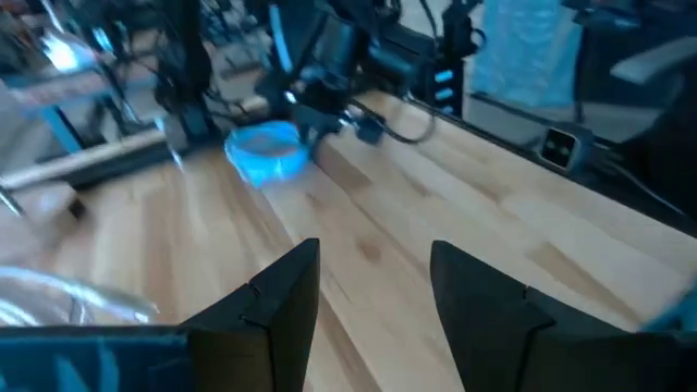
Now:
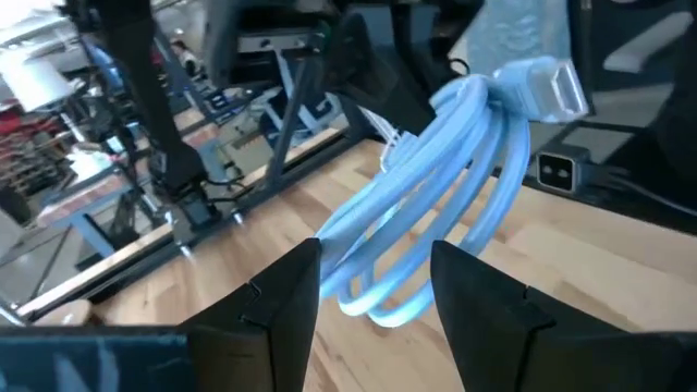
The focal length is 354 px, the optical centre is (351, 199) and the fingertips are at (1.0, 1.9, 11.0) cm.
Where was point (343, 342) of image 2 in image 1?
[335, 258]
